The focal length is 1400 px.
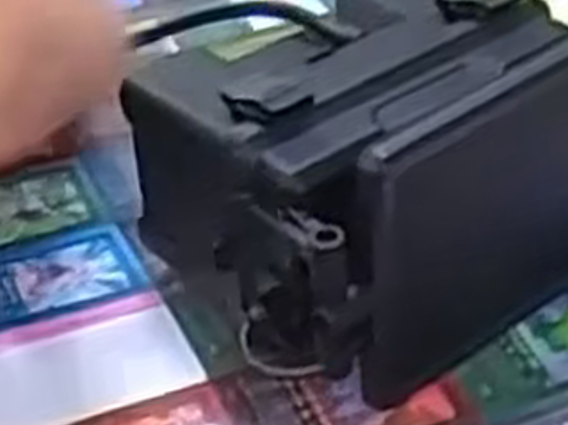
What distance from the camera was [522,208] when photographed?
560mm

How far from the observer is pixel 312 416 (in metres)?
0.540

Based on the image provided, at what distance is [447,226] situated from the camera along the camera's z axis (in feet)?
1.764

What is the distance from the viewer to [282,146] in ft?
1.671

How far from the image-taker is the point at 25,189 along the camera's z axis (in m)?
0.686

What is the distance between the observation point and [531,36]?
22.39 inches

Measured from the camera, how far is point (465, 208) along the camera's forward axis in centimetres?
54.1

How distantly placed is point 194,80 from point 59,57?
99 millimetres

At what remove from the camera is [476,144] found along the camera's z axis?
52.2 cm

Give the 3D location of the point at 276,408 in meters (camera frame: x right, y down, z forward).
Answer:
(-0.003, 0.077, 0.545)

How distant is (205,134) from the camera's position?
527mm

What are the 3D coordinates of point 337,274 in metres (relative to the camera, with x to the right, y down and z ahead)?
(0.019, 0.022, 0.494)

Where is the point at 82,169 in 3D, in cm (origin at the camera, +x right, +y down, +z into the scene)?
(-9.8, -2.1, 69.1)

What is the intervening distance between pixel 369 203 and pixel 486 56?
0.335 ft
